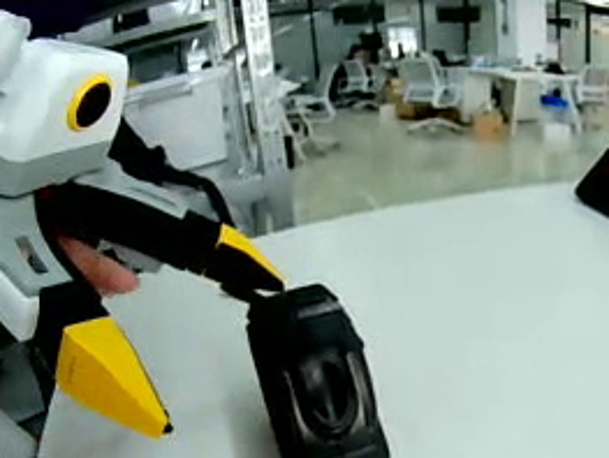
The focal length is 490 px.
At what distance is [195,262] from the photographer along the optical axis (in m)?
0.27

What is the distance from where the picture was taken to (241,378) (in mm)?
317

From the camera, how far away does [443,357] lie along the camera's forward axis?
0.976 ft

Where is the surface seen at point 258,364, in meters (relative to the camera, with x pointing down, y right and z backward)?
(0.063, -0.023, -0.226)

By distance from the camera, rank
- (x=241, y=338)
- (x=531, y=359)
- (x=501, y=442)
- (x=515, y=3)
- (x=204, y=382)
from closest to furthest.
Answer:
(x=501, y=442) → (x=531, y=359) → (x=204, y=382) → (x=241, y=338) → (x=515, y=3)

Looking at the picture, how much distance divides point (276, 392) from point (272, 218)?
3.017ft

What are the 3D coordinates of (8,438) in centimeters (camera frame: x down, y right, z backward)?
(12.5, -21.4, -27.5)

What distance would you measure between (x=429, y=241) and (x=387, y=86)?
190.75 inches

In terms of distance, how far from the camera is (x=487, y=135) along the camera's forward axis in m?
3.94

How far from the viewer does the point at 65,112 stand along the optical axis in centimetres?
18.6

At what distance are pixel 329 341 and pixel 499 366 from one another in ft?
0.45

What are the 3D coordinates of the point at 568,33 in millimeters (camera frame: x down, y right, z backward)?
(-2510, 2865, -4870)

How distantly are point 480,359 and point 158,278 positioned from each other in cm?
34.9

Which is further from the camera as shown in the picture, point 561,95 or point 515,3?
point 515,3

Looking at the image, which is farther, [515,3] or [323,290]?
[515,3]

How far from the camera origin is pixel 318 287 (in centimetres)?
23.9

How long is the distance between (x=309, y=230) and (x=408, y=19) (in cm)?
571.7

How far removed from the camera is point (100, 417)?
30.3cm

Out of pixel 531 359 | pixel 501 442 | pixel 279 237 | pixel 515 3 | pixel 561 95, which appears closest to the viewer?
pixel 501 442

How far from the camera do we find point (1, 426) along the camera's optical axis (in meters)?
0.28

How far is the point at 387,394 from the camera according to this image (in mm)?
274

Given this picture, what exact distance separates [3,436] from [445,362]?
309mm

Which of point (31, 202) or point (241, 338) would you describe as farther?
point (241, 338)
